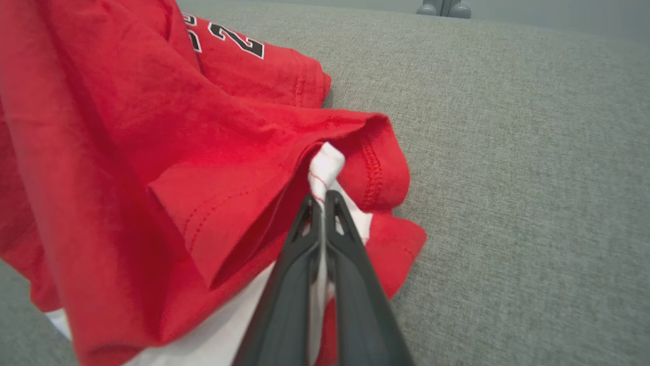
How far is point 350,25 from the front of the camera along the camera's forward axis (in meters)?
0.265

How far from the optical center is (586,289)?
118 millimetres

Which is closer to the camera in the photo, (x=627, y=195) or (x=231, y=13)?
(x=627, y=195)

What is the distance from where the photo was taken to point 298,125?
0.133 m

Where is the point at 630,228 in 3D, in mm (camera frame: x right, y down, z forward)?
(142, 21, 131)

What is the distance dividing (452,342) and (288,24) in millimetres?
288

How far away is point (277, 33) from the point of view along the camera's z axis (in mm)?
262

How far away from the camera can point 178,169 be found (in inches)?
4.76

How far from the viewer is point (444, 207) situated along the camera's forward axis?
0.143 m

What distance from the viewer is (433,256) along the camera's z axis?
0.130 m

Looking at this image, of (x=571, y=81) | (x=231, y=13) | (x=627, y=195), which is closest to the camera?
(x=627, y=195)

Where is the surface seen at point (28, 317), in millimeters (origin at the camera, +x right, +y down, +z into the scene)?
(-158, 72, 139)

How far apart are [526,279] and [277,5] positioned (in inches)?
13.32

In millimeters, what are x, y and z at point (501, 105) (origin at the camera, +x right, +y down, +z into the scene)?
(113, -50, 181)

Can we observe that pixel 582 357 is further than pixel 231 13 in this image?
No

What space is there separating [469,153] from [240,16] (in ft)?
0.904

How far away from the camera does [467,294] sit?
0.121m

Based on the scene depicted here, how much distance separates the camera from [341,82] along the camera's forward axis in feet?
0.676

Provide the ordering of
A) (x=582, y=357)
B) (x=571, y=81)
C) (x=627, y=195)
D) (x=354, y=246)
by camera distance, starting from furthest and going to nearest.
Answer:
(x=571, y=81)
(x=627, y=195)
(x=582, y=357)
(x=354, y=246)

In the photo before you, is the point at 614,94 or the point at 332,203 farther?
the point at 614,94

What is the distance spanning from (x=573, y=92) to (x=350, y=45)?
162 millimetres

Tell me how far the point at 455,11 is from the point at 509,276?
55.6 centimetres

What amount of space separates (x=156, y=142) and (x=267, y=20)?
0.742 feet
